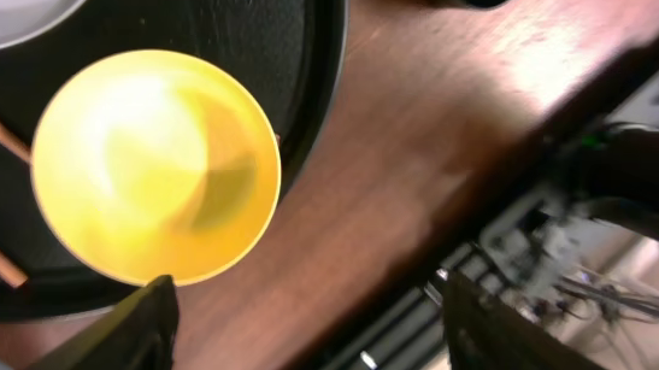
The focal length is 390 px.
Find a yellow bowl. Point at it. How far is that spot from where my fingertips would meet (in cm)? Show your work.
Where the fingertips would meet: pixel (308, 294), depth ≈ 9.5 cm
Yellow bowl: pixel (156, 157), depth ≈ 23.5 cm
Forward = object depth − fingertip depth = 23.5 − 9.5 = 14.0 cm
Right of the fingertips ≈ -9.3 cm
Down from the fingertips ≈ -3.3 cm
Straight-line distance = √(forward² + right² + down²) = √(14.0² + (-9.3)² + (-3.3)²) = 17.1 cm
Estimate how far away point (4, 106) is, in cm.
22.3
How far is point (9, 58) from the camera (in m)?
0.219
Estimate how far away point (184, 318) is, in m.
0.269
